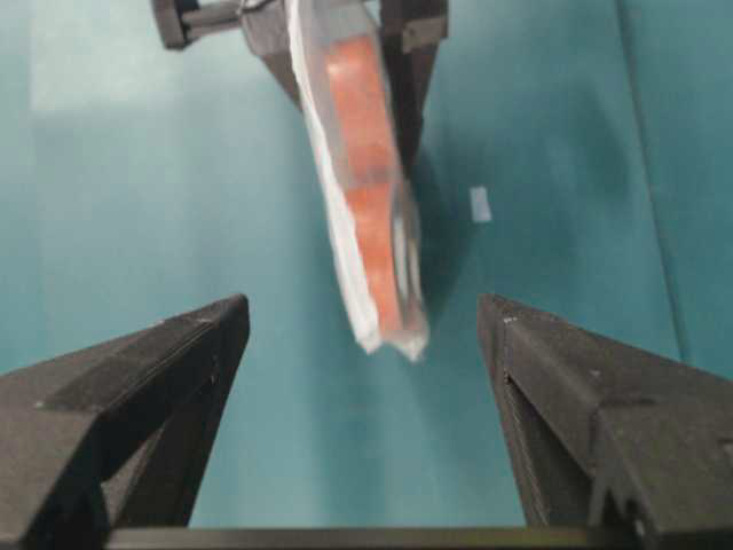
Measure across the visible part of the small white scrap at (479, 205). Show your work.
True size ~ 1.9 cm
Endpoints: (477, 187), (482, 222)
Apparent size = sqrt((482 - 477)**2 + (222 - 187)**2) = 35 px
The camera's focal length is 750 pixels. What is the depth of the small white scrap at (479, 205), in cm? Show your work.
Depth = focal length * true size / apparent size = 750 * 1.9 / 35 = 40.7 cm
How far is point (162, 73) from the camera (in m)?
0.43
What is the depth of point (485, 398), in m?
0.38
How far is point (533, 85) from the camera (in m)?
0.40
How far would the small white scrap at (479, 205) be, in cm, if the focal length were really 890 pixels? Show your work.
Depth = focal length * true size / apparent size = 890 * 1.9 / 35 = 48.3 cm
